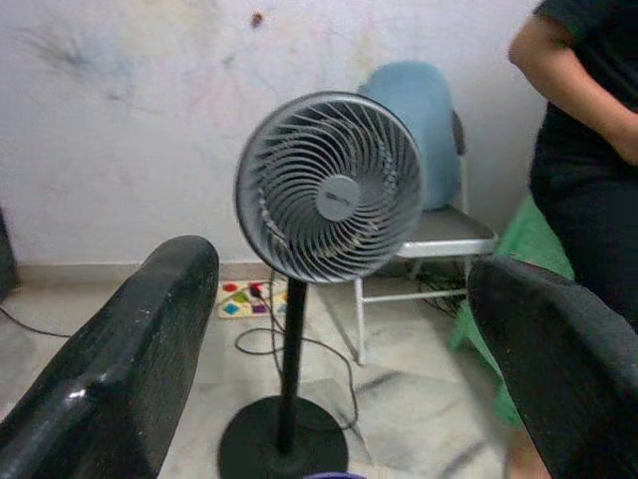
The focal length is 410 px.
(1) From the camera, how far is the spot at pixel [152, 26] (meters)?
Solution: It's 1.057 meters away.
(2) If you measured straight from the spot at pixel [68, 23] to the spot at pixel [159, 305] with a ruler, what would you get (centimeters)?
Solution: My estimate is 124.8 centimeters.
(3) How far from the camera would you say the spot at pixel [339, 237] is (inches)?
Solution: Approximately 23.2 inches.
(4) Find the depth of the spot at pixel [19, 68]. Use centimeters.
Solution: 102.5 centimeters from the camera.
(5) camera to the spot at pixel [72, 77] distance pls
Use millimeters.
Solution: I'd estimate 1061 millimeters.
